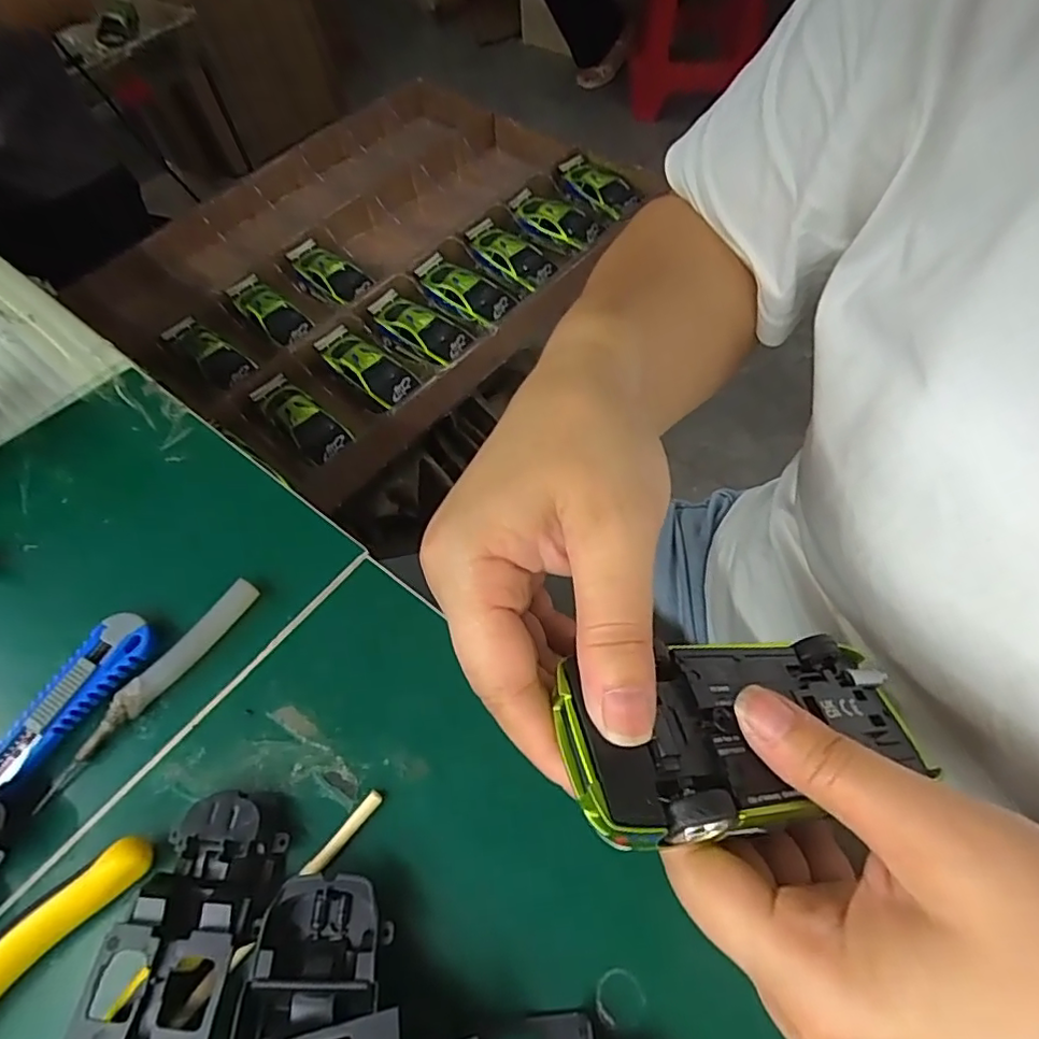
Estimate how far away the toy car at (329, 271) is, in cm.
71.4
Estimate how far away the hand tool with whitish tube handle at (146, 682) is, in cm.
25.0
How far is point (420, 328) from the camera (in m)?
0.647
